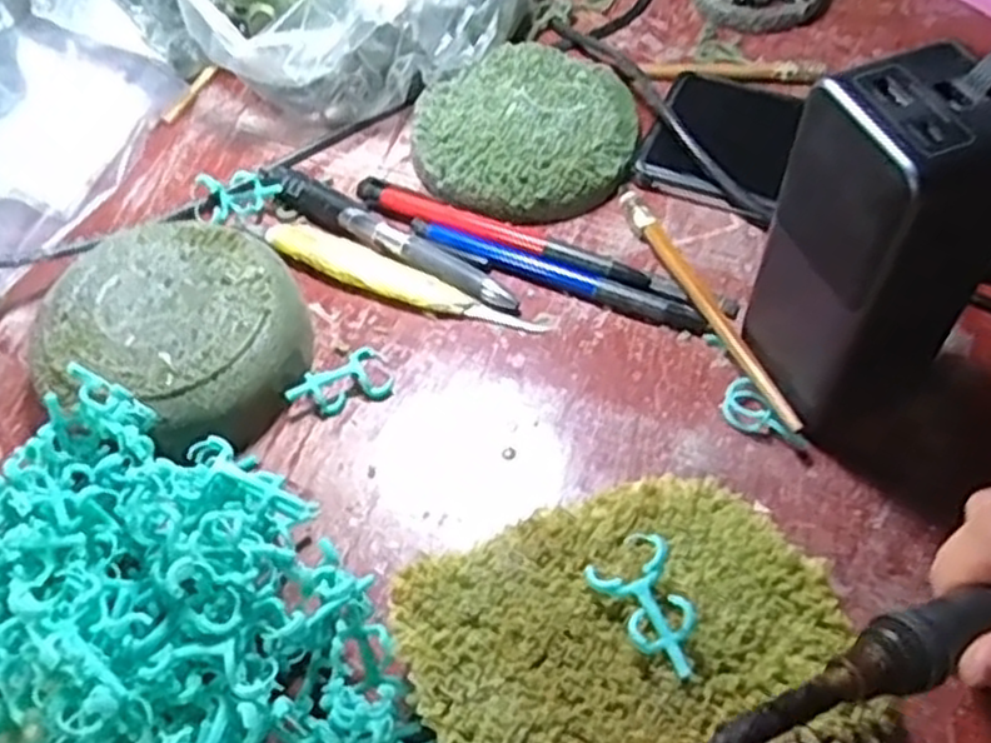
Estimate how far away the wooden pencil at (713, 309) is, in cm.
38.1
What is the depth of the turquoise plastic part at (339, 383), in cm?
36.8
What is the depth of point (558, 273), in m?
0.391
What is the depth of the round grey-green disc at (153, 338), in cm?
36.6
